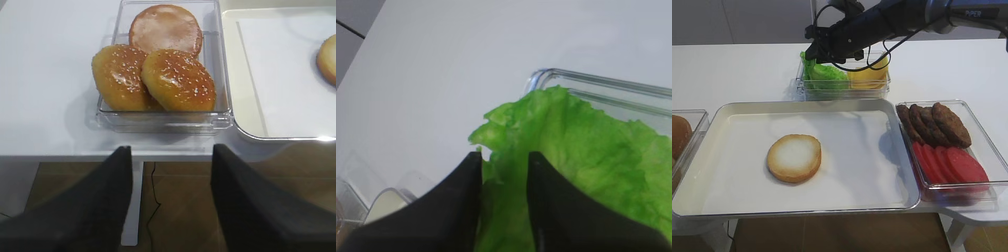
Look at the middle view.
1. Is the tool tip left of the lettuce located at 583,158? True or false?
true
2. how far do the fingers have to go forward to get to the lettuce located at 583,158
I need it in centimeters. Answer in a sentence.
I'd say 2.2 cm.
